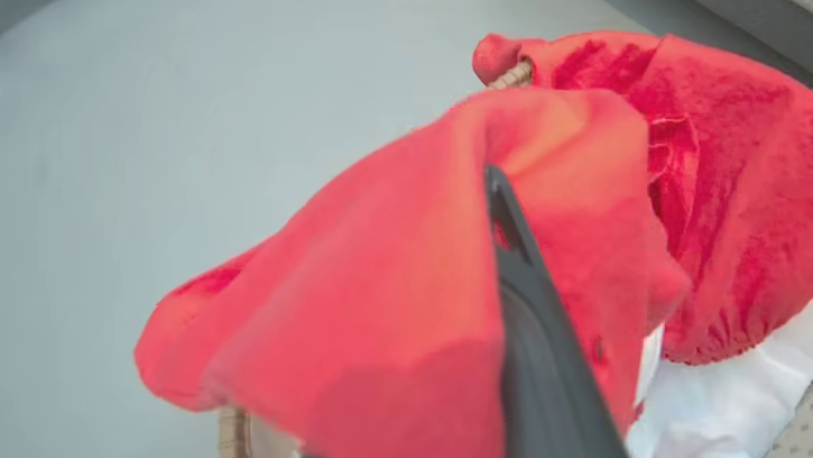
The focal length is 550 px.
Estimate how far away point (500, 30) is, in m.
0.454
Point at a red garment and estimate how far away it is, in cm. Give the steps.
Location: (760, 155)
Edges: (626, 32), (807, 301)
Apparent size = sqrt((807 - 626)**2 + (301 - 32)**2) = 324 px
Physical size ~ 14.9 cm
Distance = focal length * physical size / apparent size = 550 * 14.9 / 324 = 25.3 cm
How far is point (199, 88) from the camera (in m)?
0.437
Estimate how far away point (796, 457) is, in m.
0.234
